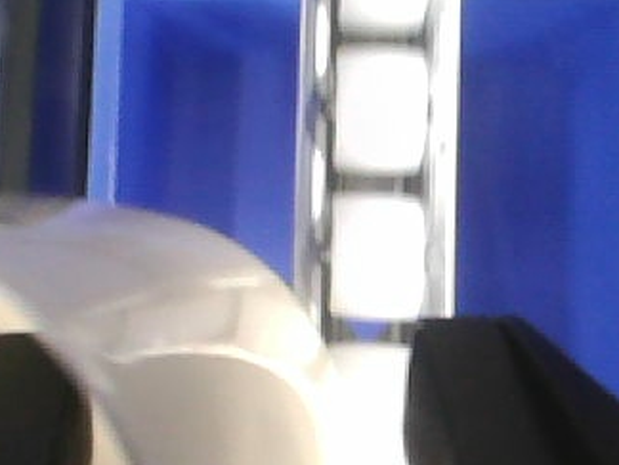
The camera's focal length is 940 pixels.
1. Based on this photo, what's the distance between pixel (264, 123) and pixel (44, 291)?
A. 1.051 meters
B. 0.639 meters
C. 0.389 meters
B
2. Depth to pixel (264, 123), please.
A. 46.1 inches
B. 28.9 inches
B
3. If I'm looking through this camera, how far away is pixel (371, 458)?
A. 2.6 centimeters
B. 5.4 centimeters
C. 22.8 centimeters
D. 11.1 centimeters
C
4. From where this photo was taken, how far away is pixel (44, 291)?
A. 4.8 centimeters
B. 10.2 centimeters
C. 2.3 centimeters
B
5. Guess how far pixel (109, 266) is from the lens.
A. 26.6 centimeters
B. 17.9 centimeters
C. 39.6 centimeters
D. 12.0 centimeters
D
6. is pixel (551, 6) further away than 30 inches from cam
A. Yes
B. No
B
